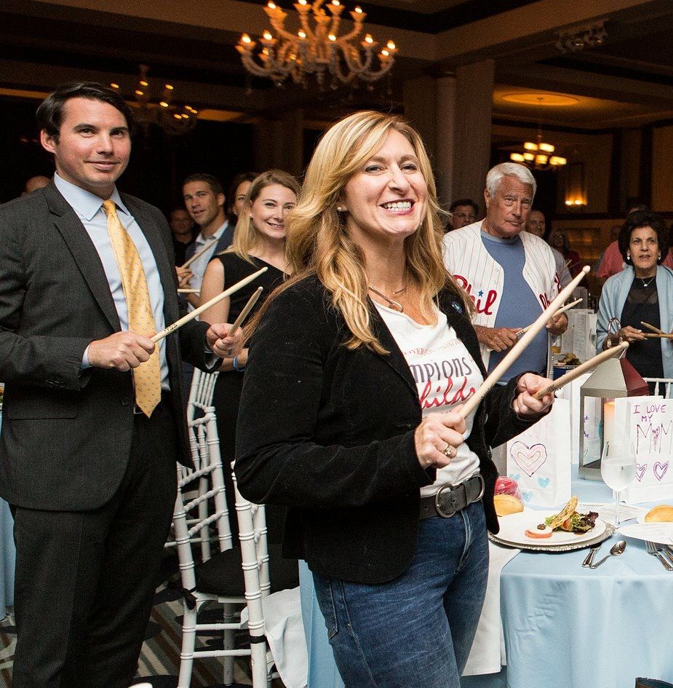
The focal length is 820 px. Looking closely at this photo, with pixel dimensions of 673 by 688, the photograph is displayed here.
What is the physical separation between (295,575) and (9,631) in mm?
1436

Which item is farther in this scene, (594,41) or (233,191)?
(594,41)

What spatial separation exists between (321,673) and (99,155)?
1.31 metres

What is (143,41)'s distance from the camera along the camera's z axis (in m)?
9.73

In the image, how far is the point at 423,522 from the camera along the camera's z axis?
1.37 metres

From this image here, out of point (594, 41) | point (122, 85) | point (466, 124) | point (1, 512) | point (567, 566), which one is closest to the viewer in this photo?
point (567, 566)

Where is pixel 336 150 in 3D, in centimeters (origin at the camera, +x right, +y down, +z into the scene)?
(0, -33, 142)

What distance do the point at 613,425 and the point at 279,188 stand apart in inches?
67.4

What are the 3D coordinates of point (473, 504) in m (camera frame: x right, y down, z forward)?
(0.24, 0.29, 1.47)

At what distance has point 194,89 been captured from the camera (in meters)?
11.9

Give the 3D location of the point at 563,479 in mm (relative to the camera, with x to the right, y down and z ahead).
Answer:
(546, 325, 1979)

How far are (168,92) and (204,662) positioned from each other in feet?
24.3

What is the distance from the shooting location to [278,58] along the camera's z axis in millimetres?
7336

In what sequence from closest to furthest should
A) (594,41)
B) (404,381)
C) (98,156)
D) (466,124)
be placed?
(404,381) → (98,156) → (594,41) → (466,124)

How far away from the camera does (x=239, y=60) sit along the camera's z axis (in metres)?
10.6

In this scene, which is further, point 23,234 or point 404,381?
point 23,234

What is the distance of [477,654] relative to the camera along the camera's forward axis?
1.64m

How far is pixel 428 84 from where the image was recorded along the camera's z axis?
9.48 meters

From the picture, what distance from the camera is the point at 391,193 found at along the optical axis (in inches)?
55.7

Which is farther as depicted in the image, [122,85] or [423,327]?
[122,85]

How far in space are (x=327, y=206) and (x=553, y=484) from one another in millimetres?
945

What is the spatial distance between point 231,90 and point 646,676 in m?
11.7

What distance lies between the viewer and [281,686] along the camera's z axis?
267 centimetres
